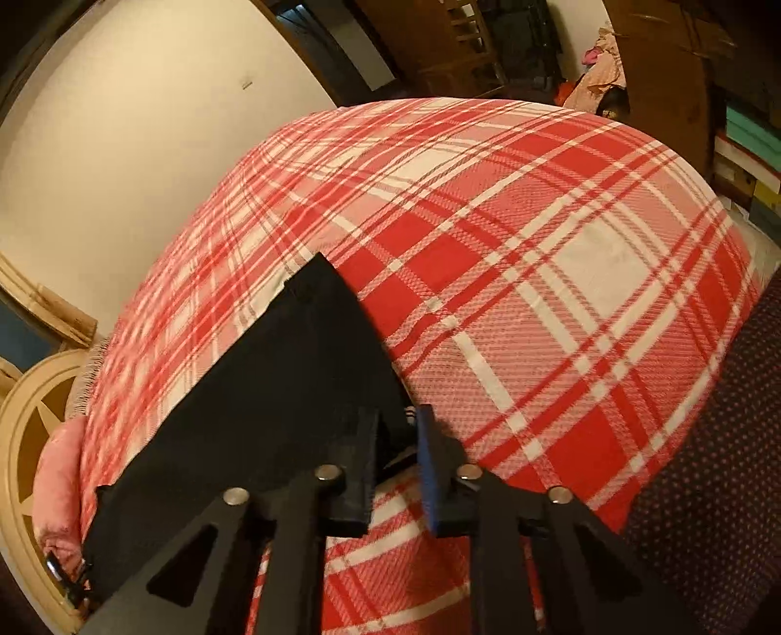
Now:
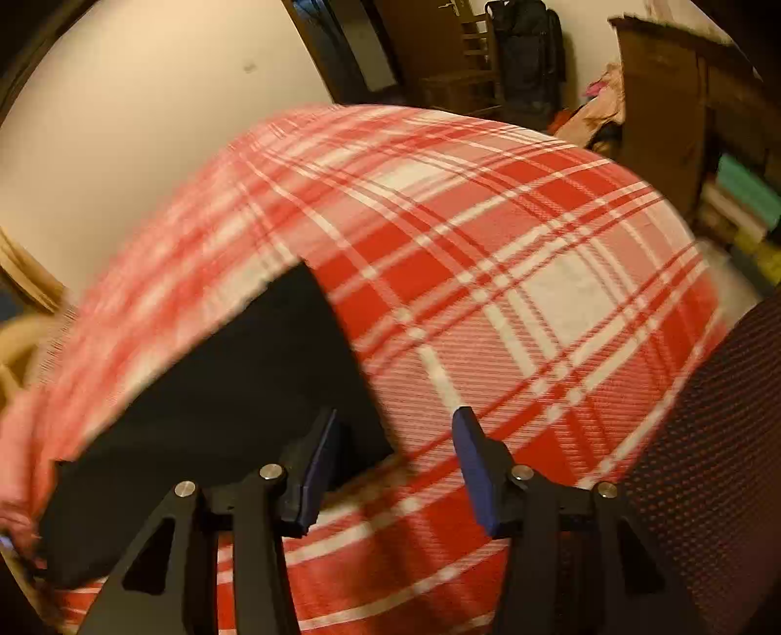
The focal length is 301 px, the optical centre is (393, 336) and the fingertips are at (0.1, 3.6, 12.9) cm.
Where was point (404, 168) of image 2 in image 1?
[416, 157]
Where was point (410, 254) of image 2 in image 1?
[435, 241]
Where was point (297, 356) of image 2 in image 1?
[330, 358]
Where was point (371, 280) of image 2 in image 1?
[398, 272]
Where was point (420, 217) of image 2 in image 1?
[439, 203]
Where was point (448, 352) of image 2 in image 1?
[486, 337]
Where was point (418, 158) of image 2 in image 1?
[429, 146]
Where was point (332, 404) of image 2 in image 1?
[371, 404]
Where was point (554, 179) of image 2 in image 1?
[569, 148]
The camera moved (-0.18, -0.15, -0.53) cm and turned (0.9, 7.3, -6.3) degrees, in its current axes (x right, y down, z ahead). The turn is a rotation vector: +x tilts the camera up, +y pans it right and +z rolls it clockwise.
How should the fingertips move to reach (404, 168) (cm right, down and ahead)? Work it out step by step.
Same point in image 1: (416, 157)
Lens distortion: too large to triangulate
Depth: about 25.1 cm
Right of the camera: about 1.0 cm
Down from the camera: about -15.8 cm
From the fingertips = (right, down, depth) - fingertips = (1.0, -15.8, 25.1) - (0.1, 3.6, 12.9) = (0.9, -19.4, 12.2) cm
Is that point where the fingertips would close? no
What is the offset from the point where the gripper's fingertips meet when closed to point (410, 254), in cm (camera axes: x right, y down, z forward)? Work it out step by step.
Same point in image 1: (435, 241)
Lens distortion: small
With the camera's turn undone = (435, 241) rotated by (-0.9, -7.3, 6.3) degrees = (406, 250)
Shift in x = 406 - 410 = -4 px, too small to triangulate
Depth: about 18.4 cm
Right of the camera: about 1.1 cm
Down from the camera: about -5.2 cm
From the fingertips = (right, down, depth) - fingertips = (1.1, -5.2, 18.4) - (0.1, 3.6, 12.9) = (1.0, -8.8, 5.5) cm
Is that point where the fingertips would close? no
